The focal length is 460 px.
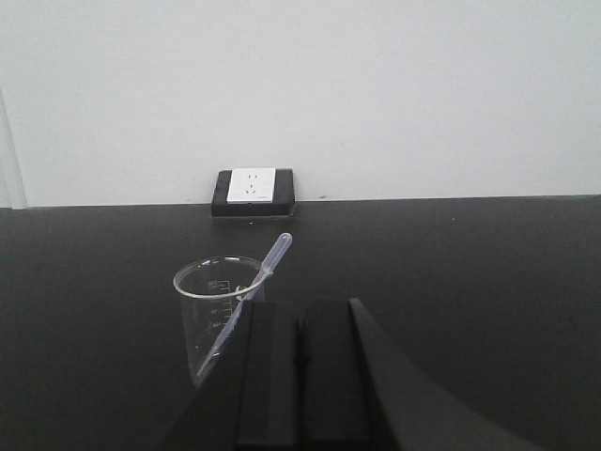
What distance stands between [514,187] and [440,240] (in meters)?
0.294

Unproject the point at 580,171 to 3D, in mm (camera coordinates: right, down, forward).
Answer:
(515, -73, 856)

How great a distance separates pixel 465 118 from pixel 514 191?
0.169 metres

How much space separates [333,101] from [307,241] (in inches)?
11.92

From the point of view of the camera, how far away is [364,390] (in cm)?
8.6

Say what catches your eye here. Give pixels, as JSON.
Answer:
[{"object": "beaker", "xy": [215, 310]}]

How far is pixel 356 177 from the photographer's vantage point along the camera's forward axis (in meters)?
0.895

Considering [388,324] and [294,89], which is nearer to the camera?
[388,324]

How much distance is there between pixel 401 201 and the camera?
0.876 meters

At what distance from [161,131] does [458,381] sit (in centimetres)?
72.1

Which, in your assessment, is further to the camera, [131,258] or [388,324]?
[131,258]

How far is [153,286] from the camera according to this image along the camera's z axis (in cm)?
57.2

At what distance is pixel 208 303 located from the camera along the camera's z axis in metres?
0.352

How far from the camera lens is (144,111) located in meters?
0.891

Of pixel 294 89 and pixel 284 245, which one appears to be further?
pixel 294 89

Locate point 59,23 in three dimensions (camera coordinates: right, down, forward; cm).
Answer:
(-44.3, -34.6, 85.6)

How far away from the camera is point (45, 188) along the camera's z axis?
37.75 inches

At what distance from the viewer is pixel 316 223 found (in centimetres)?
77.7
